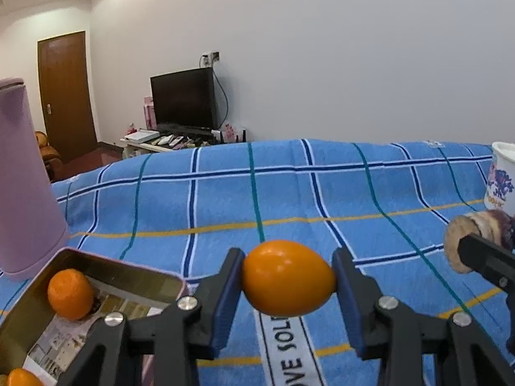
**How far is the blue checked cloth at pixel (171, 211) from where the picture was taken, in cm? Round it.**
Approximately 28 cm.

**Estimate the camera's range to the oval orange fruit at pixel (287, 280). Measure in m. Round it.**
Depth: 0.09 m.

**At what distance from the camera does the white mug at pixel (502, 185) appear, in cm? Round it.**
Roughly 27 cm from the viewpoint.

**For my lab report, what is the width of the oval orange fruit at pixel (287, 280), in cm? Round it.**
4 cm

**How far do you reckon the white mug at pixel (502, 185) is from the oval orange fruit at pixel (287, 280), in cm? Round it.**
Looks like 35 cm.

